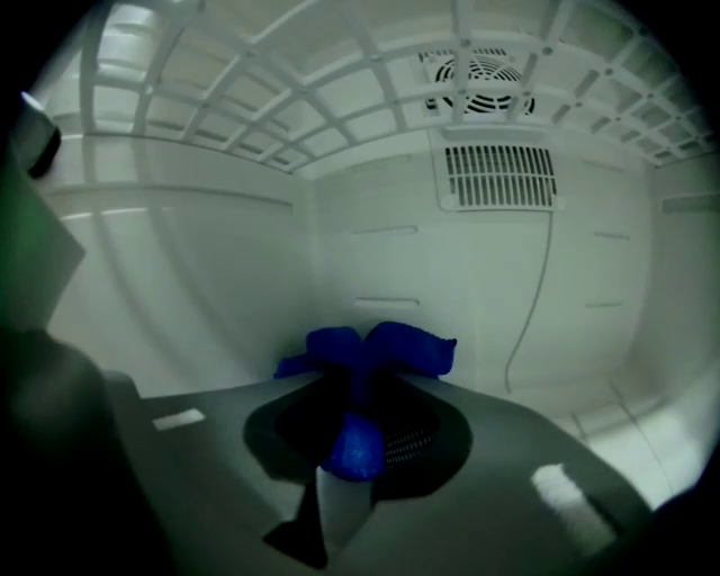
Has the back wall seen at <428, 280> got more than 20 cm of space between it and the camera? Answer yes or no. No.
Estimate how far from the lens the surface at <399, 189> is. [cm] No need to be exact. About 12 cm from the camera.
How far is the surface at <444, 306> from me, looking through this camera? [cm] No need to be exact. About 13 cm.
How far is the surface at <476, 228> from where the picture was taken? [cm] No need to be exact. Around 11 cm.
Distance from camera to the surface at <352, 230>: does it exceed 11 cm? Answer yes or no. Yes.
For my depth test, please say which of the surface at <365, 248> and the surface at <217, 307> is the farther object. The surface at <365, 248>, it's more distant.
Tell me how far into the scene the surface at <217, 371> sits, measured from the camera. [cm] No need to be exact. It's roughly 8 cm from the lens.
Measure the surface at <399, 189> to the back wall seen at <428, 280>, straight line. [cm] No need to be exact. It's about 8 cm.
